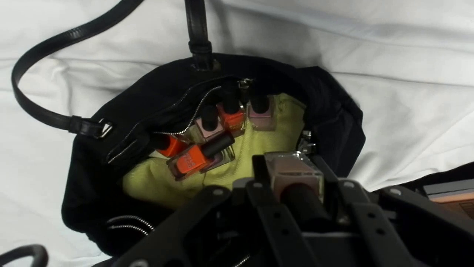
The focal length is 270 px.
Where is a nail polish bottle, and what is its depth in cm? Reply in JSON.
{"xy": [194, 158], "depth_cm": 28.9}
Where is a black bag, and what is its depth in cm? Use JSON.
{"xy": [153, 108], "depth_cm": 26.4}
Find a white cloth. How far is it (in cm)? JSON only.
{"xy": [392, 46], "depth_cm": 30.1}
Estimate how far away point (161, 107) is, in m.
0.27
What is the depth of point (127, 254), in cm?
8.5
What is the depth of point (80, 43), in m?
0.31
